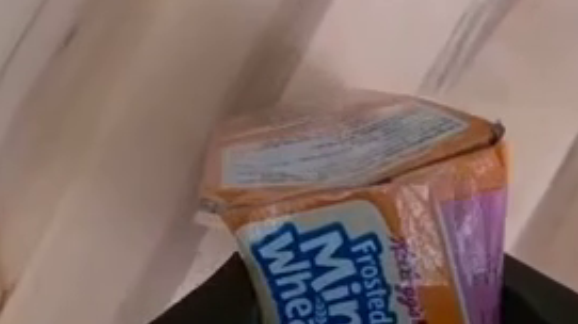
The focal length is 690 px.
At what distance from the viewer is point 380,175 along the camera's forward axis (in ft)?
0.290

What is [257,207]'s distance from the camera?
88 mm

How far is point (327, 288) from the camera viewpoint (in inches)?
3.42

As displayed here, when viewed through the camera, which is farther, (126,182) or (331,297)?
(126,182)

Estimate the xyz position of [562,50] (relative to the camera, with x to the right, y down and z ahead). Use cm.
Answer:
(8.6, -3.5, 21.5)

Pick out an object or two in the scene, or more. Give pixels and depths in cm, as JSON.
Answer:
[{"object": "orange cereal box", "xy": [365, 276], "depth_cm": 8.7}]

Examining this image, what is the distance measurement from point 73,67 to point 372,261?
0.504ft

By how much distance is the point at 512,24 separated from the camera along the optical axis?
0.214m

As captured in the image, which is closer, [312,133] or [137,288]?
[312,133]

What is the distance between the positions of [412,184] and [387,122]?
0.086ft

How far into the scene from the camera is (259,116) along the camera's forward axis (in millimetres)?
216

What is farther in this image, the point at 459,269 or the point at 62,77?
the point at 62,77

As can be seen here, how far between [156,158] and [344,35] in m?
0.070

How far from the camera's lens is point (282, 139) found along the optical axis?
11.5cm

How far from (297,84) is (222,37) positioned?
0.089ft

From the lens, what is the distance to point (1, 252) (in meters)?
0.220

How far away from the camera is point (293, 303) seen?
0.087m

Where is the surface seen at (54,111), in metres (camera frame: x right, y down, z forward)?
(-0.072, -0.015, 0.215)
